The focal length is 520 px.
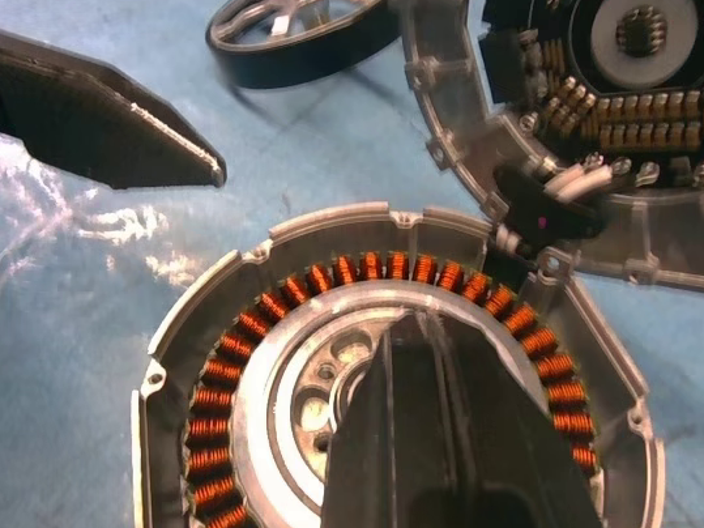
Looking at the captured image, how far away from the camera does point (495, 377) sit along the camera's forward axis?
0.245 ft

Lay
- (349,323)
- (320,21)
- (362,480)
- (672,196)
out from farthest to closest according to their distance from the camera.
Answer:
1. (320,21)
2. (349,323)
3. (672,196)
4. (362,480)

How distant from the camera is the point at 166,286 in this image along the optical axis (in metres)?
0.150

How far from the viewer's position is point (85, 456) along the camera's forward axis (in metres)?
0.122

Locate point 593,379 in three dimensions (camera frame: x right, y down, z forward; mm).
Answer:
(49, 23, 103)

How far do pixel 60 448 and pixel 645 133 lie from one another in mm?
141

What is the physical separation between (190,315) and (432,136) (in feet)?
0.216

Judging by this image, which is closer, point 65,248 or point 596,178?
point 596,178

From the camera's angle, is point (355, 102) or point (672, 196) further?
point (355, 102)

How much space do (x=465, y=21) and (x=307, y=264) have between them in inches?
2.41

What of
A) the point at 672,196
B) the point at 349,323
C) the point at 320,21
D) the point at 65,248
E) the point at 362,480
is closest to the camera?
the point at 362,480

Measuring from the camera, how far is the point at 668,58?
0.257 ft

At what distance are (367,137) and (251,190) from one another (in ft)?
0.153

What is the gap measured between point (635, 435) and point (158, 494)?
8.6cm

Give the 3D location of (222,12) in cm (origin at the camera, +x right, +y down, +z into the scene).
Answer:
(-5.2, -10.2, 21.1)

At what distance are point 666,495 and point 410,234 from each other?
0.084m

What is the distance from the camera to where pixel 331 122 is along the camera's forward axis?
0.632 feet

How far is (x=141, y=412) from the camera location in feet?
0.309

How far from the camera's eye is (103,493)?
11.7 cm

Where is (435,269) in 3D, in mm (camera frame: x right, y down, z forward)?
(20, 1, 121)

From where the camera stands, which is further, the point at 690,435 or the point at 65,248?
the point at 65,248

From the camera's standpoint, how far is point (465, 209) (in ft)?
0.546

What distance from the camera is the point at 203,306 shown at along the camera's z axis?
11.1 centimetres
